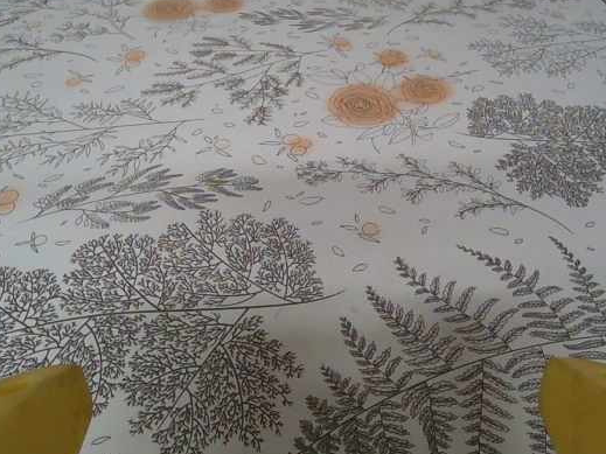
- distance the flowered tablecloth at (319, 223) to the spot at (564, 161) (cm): 13.6
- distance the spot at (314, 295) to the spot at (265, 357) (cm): 3.2
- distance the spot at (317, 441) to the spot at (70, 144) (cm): 19.8
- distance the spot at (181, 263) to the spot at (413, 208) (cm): 10.9
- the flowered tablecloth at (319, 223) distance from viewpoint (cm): 21.0
